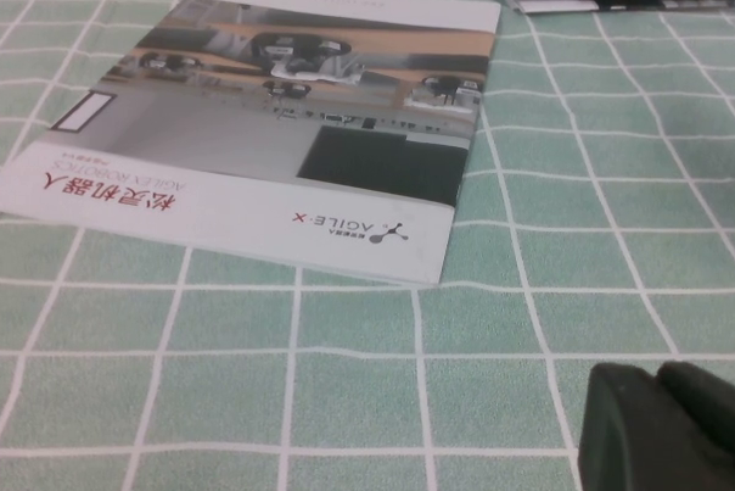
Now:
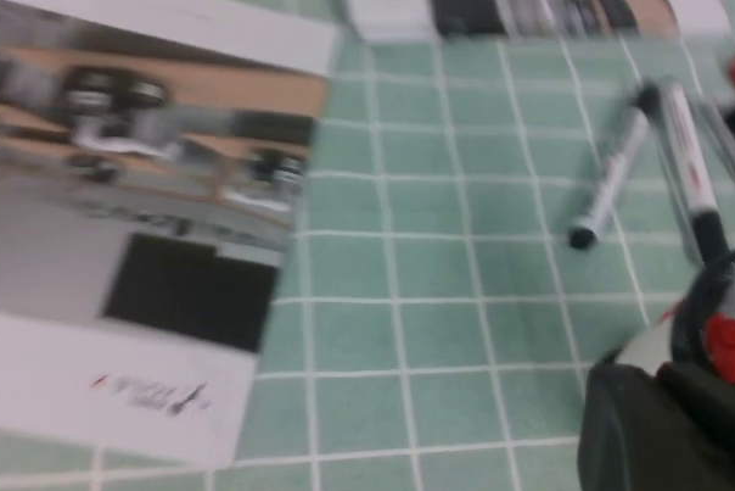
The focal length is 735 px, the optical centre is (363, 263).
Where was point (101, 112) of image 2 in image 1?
[290, 58]
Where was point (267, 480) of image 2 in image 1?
[477, 303]
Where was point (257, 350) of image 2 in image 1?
[452, 204]
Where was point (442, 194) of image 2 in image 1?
[626, 105]
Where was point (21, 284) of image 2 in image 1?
[223, 156]
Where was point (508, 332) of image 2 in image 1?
[727, 200]
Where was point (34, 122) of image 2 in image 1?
[233, 63]
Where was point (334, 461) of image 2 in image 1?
[549, 293]
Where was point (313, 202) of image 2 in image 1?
[494, 110]
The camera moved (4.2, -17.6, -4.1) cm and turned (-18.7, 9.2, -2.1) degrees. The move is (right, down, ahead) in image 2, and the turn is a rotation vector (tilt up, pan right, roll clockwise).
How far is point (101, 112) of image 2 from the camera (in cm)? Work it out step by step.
Same point in image 1: (290, 58)
Lens distortion: small
With the camera's turn undone = (290, 58) rotated by (18.7, -9.2, 2.1) degrees = (158, -257)
Disparity in y = -257 - 112 = -369 px
Pixels from centre = -257 - 263 = -520 px
Depth = (focal length * move down - pixels from centre * move ahead) / disparity = (735 * (-17.6) - (-520) * (-4.1)) / (-369) = (-12936 - 2132) / (-369) = -15068 / (-369) = 40.8 cm
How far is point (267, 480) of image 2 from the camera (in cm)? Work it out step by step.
Same point in image 1: (477, 303)
Lens distortion: small
With the camera's turn undone = (477, 303) rotated by (18.7, -9.2, 2.1) degrees = (362, 61)
Disparity in y = 61 - 480 = -419 px
Pixels from centre = 61 - 263 = -202 px
Depth = (focal length * move down - pixels from centre * move ahead) / disparity = (735 * (-17.6) - (-202) * (-4.1)) / (-419) = (-12936 - 828.2) / (-419) = -13764.2 / (-419) = 32.9 cm
